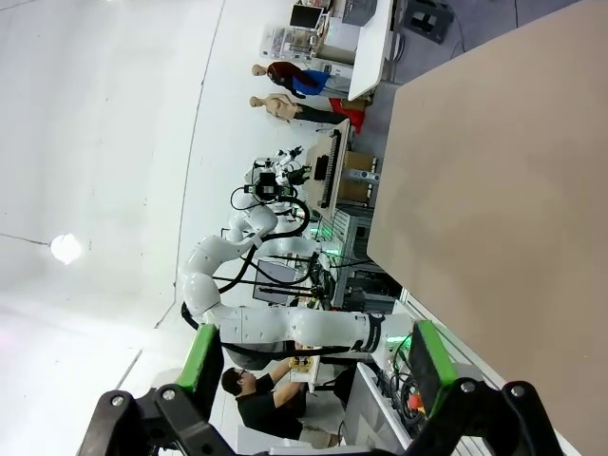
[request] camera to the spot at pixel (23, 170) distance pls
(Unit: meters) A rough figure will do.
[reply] About 4.55 m
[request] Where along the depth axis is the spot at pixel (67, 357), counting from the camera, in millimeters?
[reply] About 3405 mm
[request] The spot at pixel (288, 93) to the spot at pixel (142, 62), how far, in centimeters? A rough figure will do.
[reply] About 241 cm
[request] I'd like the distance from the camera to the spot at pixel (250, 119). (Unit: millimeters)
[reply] About 4905 mm
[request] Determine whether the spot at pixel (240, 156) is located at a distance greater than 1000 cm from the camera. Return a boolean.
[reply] False
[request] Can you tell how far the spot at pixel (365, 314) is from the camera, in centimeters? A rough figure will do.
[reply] About 104 cm
